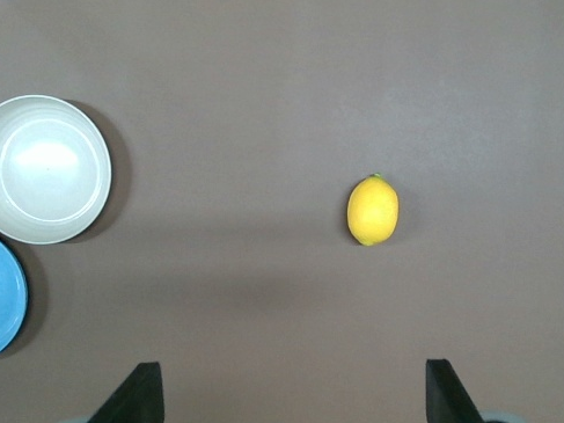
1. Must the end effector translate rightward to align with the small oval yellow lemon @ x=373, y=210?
Yes.
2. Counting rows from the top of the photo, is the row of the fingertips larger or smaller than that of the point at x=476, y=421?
The row number is smaller for the fingertips.
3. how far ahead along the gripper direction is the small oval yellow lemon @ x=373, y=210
39.0 cm ahead.
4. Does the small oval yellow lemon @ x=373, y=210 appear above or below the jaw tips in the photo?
The small oval yellow lemon @ x=373, y=210 appears above the jaw tips in the photo.
